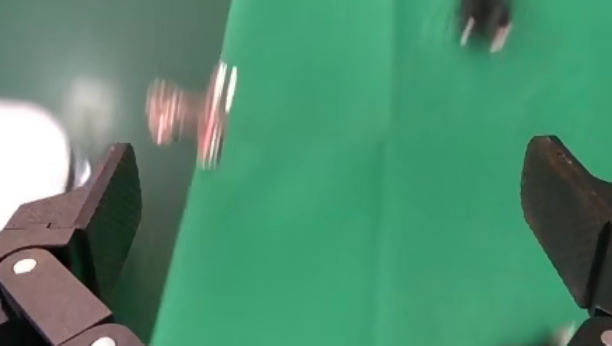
Give me the depth of pixel (283,180). Answer: roughly 451 millimetres
Pixel (348,342) is how far from the camera? Answer: roughly 432 millimetres
What's the camera's distance to pixel (378,212)? Answer: roughly 451 millimetres
